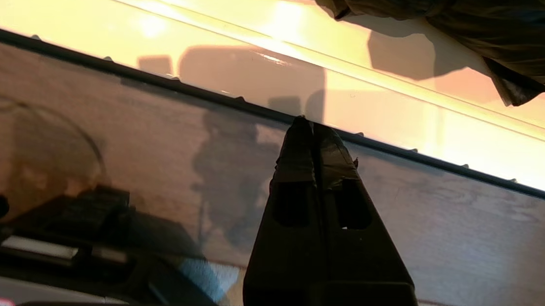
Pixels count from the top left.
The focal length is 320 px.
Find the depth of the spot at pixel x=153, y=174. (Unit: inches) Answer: 20.7 inches
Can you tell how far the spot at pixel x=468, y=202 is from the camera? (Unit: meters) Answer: 0.578 meters
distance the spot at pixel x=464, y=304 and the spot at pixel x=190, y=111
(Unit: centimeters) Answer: 64.8 centimeters
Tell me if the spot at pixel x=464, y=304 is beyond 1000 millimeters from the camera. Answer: No
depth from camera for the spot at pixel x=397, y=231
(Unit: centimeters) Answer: 58.0 centimeters
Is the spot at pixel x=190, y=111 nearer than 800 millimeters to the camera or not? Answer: Yes
